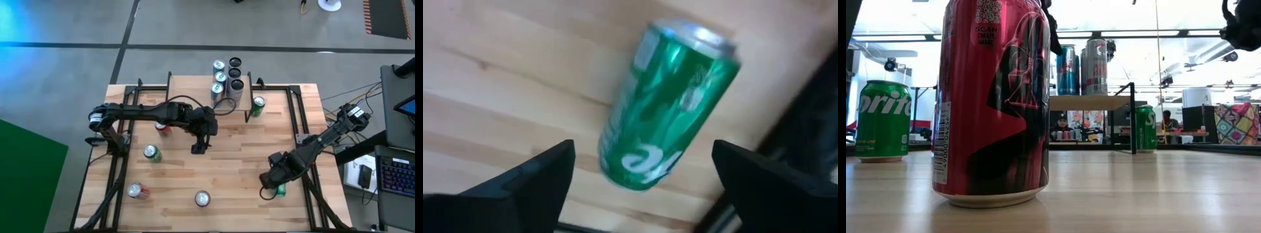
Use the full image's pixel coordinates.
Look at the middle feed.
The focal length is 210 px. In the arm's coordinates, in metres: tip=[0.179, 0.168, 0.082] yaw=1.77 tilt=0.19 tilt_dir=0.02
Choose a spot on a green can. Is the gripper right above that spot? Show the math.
Green can: pixel (666, 106)
Going straight down, the gripper lands at: (649, 126)
Gap right in the image ≈ 0.009 m
Gap up in the image ≈ 0.013 m
Image right, in the arm's axes = (cos(yaw), sin(yaw)) = (cos(1.77), sin(1.77)) = (-0.198, 0.980)
Image up, in the arm's axes = (-sin(yaw), cos(yaw)) = (-0.980, -0.198)
Move = gap right × image right + gap up × image up = 0.009 × (-0.198, 0.980) + 0.013 × (-0.980, -0.198) = (-0.015, 0.006) m
Goal = tip + move = (0.179, 0.168) + (-0.015, 0.006) = (0.164, 0.174) m
Length of the move = √((-0.015)² + 0.006²) = 0.016 m
Lined up (within 0.02 m)? 0.016 < 0.02, so yes
